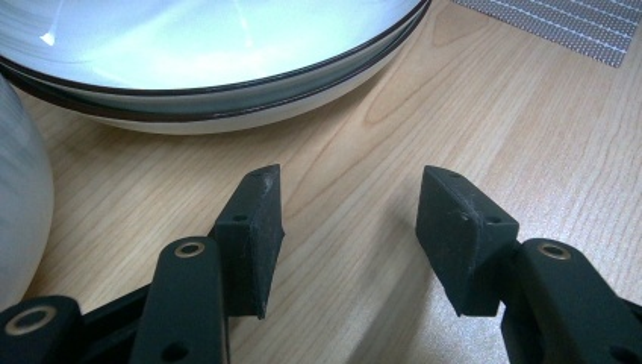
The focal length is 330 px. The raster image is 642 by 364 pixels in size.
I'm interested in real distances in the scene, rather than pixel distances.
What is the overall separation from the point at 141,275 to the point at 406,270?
82 millimetres

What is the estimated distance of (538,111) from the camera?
0.440ft

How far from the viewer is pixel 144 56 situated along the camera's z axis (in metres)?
0.13

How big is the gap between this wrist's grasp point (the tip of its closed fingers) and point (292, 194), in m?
0.02

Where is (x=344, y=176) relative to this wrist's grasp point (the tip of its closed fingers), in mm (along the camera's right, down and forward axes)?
(-1, -10, 5)

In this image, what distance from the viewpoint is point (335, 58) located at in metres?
0.09

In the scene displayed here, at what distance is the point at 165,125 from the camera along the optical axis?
93 mm

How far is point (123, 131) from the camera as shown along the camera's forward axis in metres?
0.13

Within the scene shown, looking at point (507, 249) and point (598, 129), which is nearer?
point (507, 249)

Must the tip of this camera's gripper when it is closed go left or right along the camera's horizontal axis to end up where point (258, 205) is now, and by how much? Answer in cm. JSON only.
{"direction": "left", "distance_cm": 2.4}

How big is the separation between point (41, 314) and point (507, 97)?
6.35 inches

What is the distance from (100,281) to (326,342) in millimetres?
71

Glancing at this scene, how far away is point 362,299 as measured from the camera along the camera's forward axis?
9.8cm

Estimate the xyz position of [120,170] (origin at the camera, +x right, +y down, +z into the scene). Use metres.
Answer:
(-0.074, -0.004, 0.120)

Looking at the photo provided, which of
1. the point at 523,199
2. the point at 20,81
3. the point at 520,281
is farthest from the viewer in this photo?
the point at 523,199

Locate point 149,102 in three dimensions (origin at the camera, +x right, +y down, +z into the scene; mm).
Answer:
(-45, -21, 86)

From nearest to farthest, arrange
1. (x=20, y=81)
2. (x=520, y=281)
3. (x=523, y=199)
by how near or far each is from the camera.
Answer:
1. (x=520, y=281)
2. (x=20, y=81)
3. (x=523, y=199)

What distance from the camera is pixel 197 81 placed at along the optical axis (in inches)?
5.13

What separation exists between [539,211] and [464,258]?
0.192 feet

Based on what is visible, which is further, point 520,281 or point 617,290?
point 617,290

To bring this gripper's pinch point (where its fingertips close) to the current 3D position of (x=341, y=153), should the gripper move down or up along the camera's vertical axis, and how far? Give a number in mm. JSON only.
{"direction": "up", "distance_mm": 18}

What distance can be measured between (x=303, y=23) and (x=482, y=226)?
0.12 m

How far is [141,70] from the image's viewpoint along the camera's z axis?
0.13 meters

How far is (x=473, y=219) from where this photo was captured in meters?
0.07

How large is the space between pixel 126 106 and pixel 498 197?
0.397ft

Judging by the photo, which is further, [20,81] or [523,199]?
[523,199]

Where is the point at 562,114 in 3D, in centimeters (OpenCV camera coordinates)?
(9.9, -2.8, 13.3)
